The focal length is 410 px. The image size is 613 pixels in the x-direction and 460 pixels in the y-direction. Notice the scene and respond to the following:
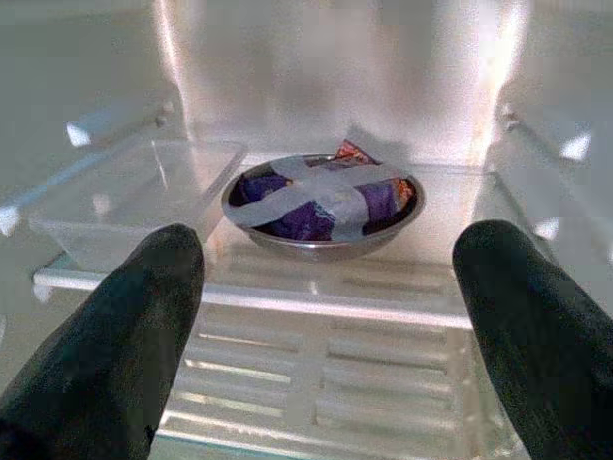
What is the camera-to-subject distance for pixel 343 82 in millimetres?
392

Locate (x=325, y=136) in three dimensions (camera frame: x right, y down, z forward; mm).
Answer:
(20, -98, 424)

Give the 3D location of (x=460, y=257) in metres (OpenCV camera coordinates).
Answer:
(0.038, 0.007, 0.101)

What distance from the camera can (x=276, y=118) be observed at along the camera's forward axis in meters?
0.425

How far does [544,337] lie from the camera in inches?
2.71

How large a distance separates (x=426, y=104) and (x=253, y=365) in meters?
0.295

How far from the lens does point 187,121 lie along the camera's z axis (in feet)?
1.454

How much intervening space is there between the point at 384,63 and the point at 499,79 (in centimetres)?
10.4

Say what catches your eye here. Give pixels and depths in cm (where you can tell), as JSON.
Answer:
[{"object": "clear plastic container", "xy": [133, 188]}, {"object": "bowl", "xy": [323, 198], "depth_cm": 29.7}]

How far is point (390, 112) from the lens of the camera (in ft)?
1.305

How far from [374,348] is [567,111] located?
0.807 ft

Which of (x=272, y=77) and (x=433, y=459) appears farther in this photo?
(x=272, y=77)

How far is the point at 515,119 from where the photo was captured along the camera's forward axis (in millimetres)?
351

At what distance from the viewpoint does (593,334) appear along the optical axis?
6.3 centimetres

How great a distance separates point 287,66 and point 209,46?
8.2cm

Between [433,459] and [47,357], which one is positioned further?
[433,459]

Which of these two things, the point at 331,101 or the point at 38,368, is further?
the point at 331,101

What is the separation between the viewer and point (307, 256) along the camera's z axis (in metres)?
0.276
